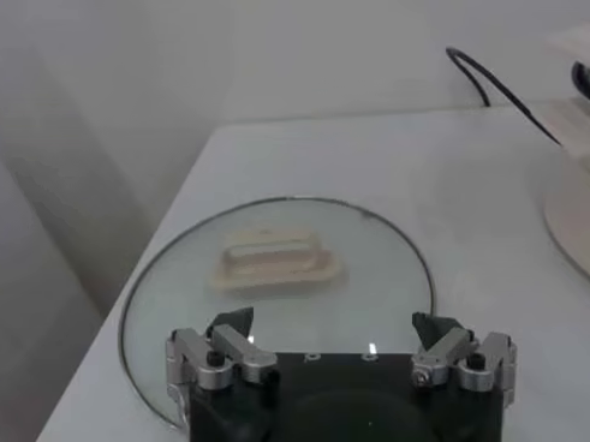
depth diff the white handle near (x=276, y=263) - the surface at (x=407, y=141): -23.2cm.
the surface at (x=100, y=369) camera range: 32.6cm.
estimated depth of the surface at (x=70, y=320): 72.0cm.
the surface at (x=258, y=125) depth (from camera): 66.5cm.
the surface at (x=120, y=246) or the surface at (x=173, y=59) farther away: The surface at (x=120, y=246).
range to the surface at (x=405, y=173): 50.4cm.
